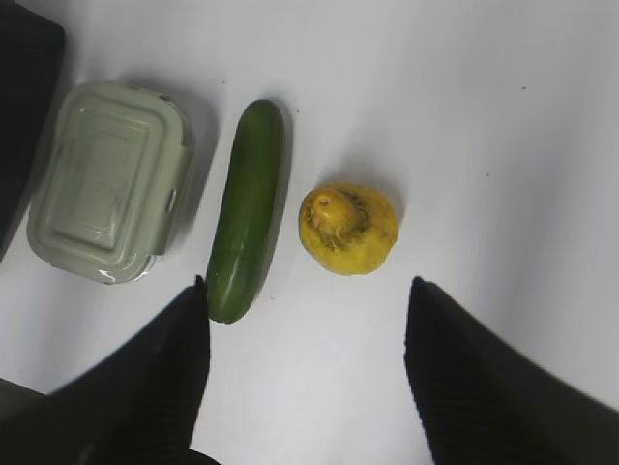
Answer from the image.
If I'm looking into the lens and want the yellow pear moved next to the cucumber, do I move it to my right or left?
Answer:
Right.
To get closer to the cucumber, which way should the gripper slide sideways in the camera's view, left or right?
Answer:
Left.
